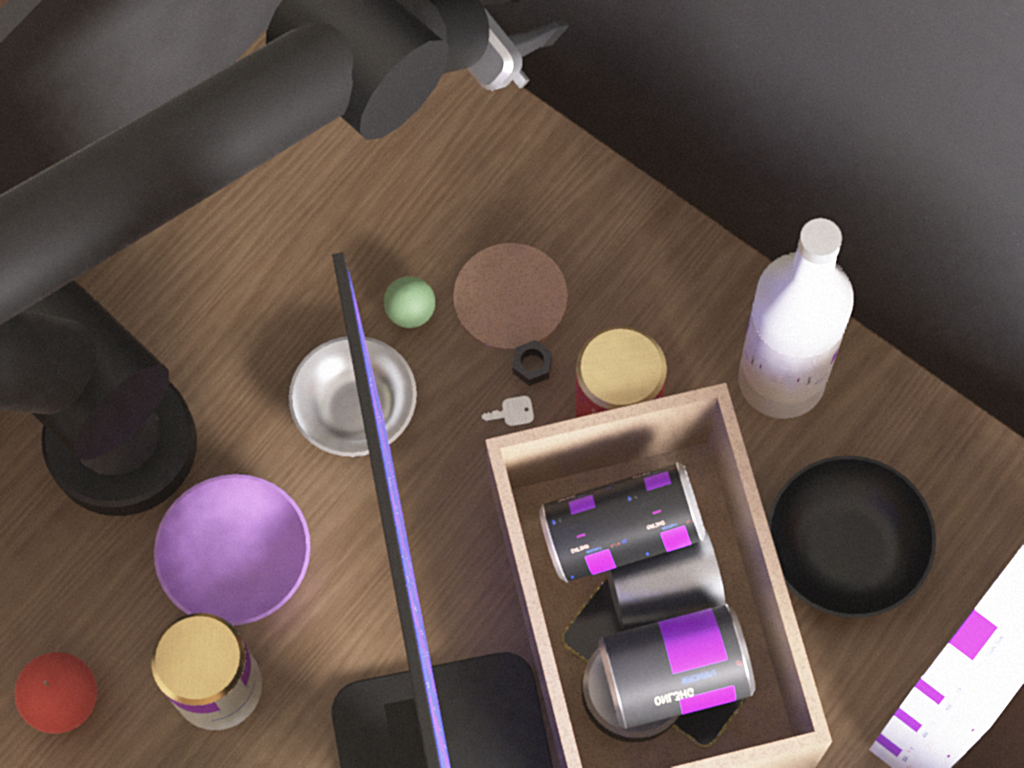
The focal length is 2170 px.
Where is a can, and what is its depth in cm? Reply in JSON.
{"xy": [618, 371], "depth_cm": 177.3}
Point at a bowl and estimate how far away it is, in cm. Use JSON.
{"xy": [852, 536], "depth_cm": 183.1}
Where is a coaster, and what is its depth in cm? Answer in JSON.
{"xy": [510, 296], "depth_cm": 191.2}
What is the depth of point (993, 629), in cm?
151.9
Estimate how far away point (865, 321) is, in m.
2.077
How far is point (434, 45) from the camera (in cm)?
167.2
